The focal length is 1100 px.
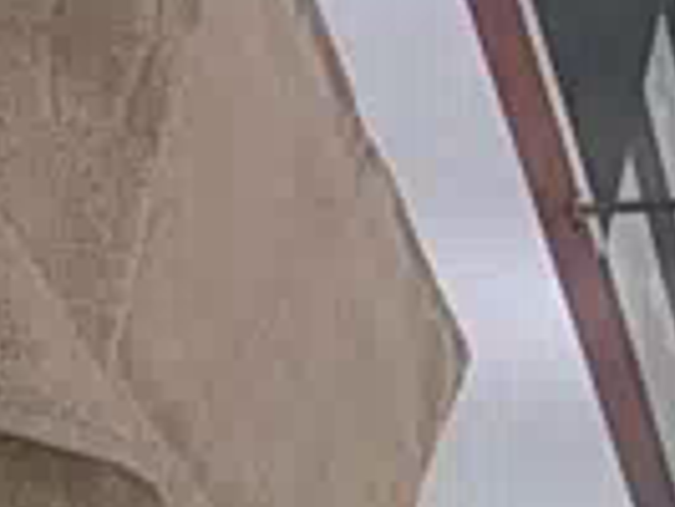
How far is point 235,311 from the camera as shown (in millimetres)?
405

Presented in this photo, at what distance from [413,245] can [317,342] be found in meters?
0.111

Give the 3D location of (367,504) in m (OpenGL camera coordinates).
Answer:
(0.011, -0.110, -0.501)

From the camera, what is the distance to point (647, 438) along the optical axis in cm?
448.1

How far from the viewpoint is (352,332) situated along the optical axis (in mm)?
492

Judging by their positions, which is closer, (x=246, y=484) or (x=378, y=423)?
(x=246, y=484)

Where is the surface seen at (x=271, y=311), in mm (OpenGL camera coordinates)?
(-26, -22, -429)

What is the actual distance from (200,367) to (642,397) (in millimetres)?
4261

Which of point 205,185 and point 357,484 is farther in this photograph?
point 357,484

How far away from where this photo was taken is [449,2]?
61.9cm

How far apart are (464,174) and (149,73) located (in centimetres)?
30.8

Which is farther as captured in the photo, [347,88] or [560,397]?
[560,397]

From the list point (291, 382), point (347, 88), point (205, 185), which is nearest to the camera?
point (205, 185)

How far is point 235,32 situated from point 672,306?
15.564ft

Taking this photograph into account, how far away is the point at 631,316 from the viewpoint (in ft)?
14.416

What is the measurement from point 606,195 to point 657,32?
1.134 metres

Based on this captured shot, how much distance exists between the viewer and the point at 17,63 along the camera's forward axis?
0.302 metres

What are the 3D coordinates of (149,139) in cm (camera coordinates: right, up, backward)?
(-6.0, 3.6, -34.8)

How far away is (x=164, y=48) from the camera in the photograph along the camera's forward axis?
0.348 meters

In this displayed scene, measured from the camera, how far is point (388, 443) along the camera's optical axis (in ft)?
1.717

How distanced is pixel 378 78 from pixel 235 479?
217mm

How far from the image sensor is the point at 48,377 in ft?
0.878

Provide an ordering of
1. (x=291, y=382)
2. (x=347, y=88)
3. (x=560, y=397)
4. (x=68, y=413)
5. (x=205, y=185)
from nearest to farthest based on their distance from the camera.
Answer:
1. (x=68, y=413)
2. (x=205, y=185)
3. (x=291, y=382)
4. (x=347, y=88)
5. (x=560, y=397)
